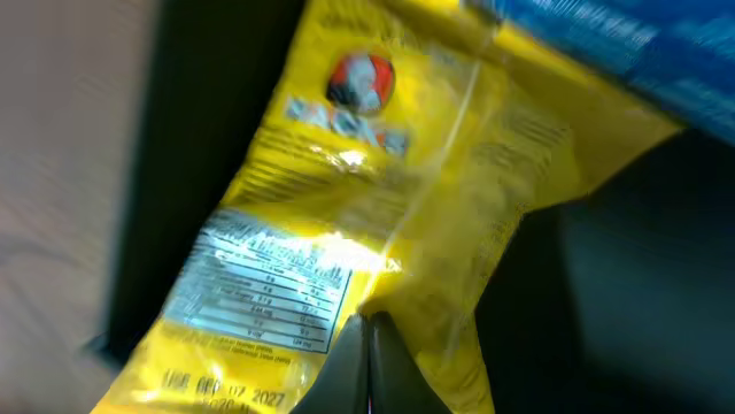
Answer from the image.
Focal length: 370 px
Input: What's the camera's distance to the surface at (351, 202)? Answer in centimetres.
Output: 9.6 cm
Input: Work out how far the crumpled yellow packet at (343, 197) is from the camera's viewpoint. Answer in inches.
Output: 3.8 in
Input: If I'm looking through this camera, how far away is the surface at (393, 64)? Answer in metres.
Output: 0.094 m
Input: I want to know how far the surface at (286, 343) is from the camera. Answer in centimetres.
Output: 9.3 cm
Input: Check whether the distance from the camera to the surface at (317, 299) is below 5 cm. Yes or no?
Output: no
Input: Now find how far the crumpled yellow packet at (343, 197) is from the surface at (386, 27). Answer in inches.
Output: 1.8 in
